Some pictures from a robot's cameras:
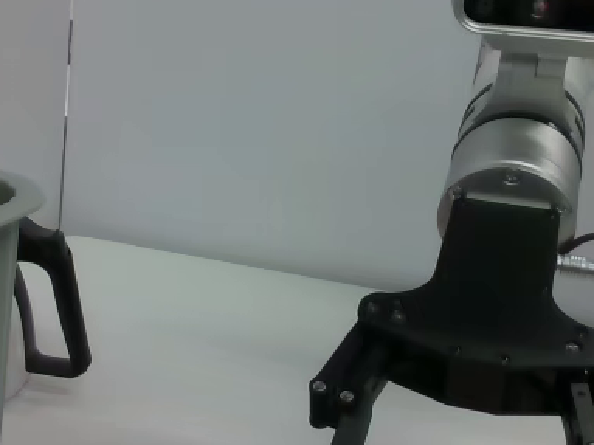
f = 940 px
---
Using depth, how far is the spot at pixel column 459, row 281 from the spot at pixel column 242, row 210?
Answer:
It comes to 579 millimeters.
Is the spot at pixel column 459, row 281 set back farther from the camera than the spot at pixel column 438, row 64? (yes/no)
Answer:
No
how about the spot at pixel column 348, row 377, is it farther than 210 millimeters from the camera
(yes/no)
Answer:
Yes
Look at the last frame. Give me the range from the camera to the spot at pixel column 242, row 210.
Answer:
The depth is 913 millimeters.
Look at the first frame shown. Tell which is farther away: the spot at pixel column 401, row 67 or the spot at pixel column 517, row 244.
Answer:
The spot at pixel column 401, row 67, by depth.
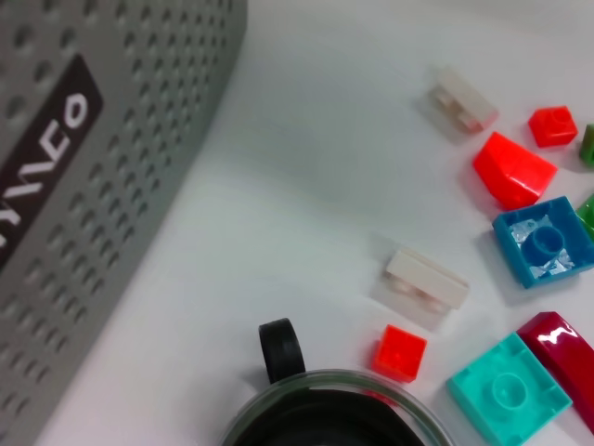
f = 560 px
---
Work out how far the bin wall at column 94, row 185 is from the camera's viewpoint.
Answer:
The camera is 160 millimeters from the bin wall at column 94, row 185.
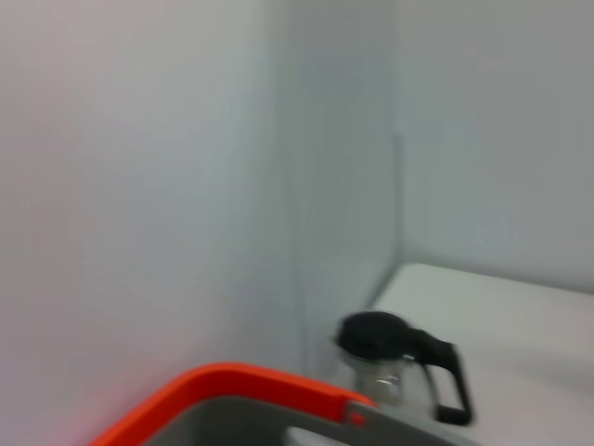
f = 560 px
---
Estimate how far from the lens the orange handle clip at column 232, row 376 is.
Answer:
Depth: 415 millimeters.
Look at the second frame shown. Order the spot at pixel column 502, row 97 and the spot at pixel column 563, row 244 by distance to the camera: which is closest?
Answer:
Pretty sure it's the spot at pixel column 563, row 244.
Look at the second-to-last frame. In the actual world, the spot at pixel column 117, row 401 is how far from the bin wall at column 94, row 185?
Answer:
Looks like 86 millimeters.
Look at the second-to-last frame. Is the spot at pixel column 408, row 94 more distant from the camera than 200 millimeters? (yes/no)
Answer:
Yes
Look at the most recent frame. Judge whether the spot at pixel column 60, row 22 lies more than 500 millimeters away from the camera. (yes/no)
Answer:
No
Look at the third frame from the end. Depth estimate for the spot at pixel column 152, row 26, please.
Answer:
Looks like 888 millimeters.
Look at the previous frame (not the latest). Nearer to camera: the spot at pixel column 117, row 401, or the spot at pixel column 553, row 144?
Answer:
Closer: the spot at pixel column 117, row 401
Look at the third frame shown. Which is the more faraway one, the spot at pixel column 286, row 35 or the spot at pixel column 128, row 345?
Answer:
The spot at pixel column 286, row 35, it's more distant.
